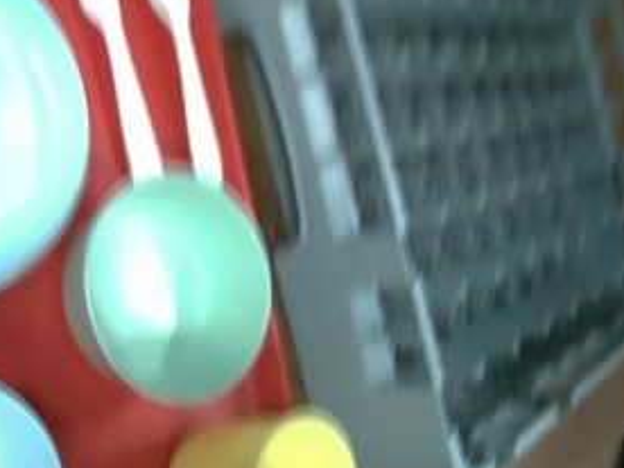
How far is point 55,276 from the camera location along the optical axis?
1.223ft

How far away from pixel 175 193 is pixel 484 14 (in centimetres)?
36.2

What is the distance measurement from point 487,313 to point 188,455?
274mm

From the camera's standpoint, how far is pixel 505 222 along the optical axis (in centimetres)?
61.8

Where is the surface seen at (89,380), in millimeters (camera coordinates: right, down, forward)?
(-116, 76, 378)

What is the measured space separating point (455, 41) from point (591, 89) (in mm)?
242

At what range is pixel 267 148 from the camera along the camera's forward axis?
48.0 centimetres

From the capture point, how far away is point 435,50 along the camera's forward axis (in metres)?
0.570

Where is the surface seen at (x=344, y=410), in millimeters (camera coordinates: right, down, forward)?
(21, 113, 477)

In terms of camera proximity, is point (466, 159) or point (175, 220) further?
point (466, 159)

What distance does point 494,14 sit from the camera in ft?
2.102

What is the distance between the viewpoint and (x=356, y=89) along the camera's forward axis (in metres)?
0.437

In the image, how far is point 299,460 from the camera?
388mm

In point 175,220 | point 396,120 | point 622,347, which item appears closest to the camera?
point 175,220

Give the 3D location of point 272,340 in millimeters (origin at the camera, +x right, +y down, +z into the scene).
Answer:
(-25, 66, 460)

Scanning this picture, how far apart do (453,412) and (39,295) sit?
28.7 cm

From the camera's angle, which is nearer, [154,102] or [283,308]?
[154,102]

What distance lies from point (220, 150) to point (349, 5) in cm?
11.8

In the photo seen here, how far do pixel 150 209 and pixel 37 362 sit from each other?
10.1 centimetres

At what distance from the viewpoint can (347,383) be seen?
47.2 centimetres

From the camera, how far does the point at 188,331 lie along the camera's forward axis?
1.381ft

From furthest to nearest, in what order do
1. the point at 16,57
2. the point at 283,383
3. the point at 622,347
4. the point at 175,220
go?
the point at 622,347 > the point at 283,383 > the point at 175,220 > the point at 16,57

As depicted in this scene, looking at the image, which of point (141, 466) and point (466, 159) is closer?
point (141, 466)
